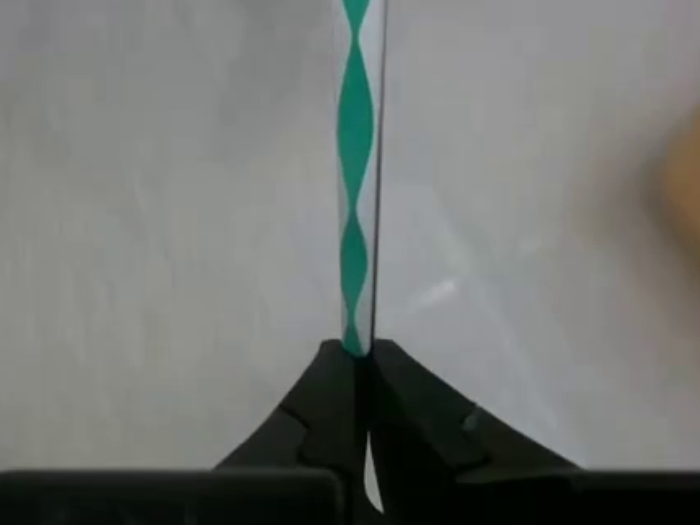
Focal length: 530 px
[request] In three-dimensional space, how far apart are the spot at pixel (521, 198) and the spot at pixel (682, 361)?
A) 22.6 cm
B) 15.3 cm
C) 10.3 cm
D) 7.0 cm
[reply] C
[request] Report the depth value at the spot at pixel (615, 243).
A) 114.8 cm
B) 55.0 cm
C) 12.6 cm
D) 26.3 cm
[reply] D
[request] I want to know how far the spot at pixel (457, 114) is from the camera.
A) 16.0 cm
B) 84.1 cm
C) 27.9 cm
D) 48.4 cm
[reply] C
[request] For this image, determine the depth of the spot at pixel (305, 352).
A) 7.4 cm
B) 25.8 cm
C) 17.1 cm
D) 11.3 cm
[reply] B
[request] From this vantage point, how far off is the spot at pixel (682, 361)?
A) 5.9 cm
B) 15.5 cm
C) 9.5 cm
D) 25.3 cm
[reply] D
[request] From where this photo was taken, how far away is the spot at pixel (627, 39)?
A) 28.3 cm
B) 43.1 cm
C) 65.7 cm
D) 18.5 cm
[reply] A
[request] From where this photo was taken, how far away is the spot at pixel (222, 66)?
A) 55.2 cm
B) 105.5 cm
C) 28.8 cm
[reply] C
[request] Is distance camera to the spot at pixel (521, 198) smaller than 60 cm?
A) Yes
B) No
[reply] A
